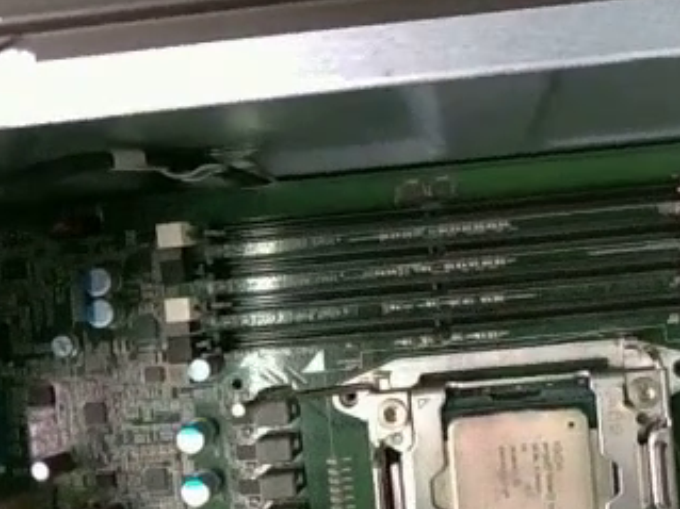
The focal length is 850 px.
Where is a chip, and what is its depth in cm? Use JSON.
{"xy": [521, 465], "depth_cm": 23.0}
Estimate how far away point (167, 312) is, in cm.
22.5
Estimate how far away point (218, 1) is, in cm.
9.0
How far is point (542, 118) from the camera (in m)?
0.186
